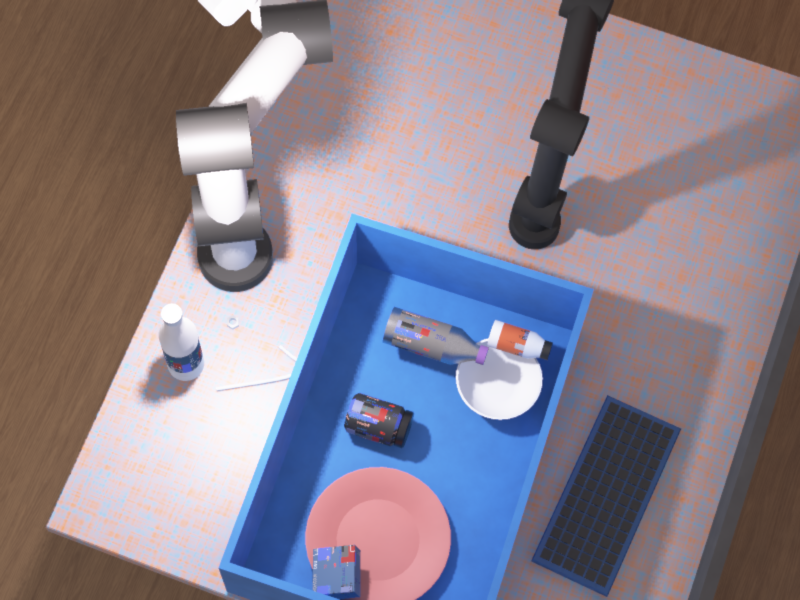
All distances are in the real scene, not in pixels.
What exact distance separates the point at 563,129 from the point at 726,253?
0.467 metres

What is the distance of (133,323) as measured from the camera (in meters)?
3.716

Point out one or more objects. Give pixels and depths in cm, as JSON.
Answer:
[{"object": "bottle", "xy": [518, 341], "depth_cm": 283.1}, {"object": "keyboard", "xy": [606, 496], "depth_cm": 282.3}]

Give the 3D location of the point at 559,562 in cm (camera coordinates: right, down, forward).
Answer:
(24.9, 40.9, 278.0)

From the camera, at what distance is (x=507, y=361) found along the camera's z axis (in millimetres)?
2902

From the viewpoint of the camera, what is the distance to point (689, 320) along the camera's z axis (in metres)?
2.948

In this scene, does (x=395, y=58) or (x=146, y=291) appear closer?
(x=395, y=58)

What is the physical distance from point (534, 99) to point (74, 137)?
1.220 m

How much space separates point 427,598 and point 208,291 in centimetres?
62.5

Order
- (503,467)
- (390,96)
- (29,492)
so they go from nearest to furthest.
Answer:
(503,467)
(390,96)
(29,492)

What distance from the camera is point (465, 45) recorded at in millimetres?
3126

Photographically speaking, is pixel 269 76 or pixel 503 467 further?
pixel 503 467

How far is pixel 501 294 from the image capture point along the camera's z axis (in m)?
2.892

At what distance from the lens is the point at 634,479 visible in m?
2.830

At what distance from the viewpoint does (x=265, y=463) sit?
2671 mm

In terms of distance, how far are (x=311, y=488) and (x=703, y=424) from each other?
641 mm

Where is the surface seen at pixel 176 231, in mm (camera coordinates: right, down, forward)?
(-476, -146, 3792)

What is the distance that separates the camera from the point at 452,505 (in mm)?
2824
